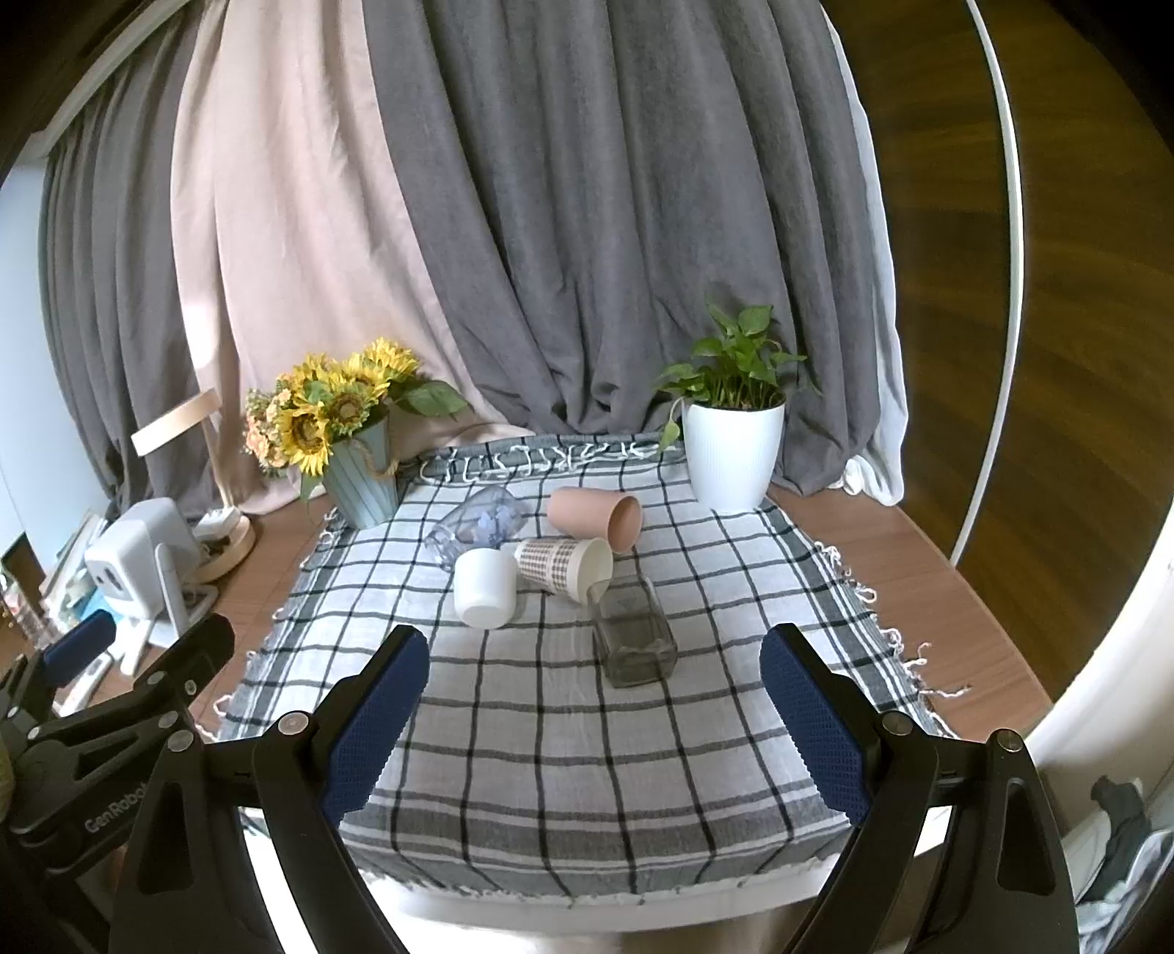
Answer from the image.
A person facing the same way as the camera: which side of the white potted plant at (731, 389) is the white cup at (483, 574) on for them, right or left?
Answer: left
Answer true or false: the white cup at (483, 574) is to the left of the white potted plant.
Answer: true
